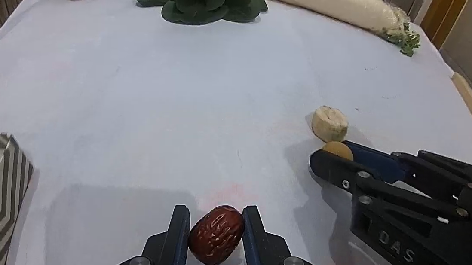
Input: Suppose the robot wants the striped tray at 3,194 dead centre in its view. Should it rotate the camera right or left?
Output: left
Input: Which way, right or left, is the correct direction to pan the camera to centre the striped tray at 3,194?
Output: left
